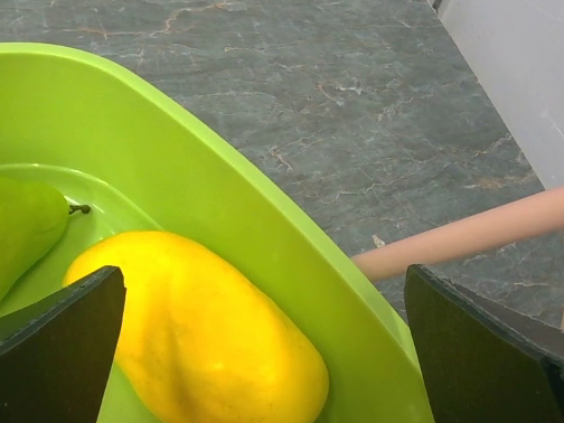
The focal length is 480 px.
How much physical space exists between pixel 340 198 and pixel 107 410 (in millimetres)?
180

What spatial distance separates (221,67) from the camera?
0.37 m

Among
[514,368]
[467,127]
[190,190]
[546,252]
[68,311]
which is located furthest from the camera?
[467,127]

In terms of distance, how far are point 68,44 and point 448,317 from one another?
1.104ft

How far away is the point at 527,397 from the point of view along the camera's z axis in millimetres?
81

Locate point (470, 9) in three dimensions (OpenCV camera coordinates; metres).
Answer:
(0.200, -0.215, 0.521)

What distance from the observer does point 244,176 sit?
19.4 centimetres

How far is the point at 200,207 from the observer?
21.9cm

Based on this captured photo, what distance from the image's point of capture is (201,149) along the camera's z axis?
0.668 feet

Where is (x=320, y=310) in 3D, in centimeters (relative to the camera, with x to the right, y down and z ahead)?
(1.5, 3.9, 18.8)

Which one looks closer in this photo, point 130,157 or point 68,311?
point 68,311

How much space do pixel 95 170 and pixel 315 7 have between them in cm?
29.5

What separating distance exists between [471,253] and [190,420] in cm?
11.7

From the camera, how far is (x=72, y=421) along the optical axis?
108mm

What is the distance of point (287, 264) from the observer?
19.4cm

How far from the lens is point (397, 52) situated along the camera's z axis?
437mm

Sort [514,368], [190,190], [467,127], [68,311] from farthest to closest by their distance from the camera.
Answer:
[467,127], [190,190], [68,311], [514,368]

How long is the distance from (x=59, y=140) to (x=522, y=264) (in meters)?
0.28

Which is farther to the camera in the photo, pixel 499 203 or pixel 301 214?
pixel 499 203

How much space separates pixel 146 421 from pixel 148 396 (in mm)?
30

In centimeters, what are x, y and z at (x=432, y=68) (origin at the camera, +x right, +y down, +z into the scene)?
(13.2, -12.6, 43.1)

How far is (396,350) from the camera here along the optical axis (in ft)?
0.53
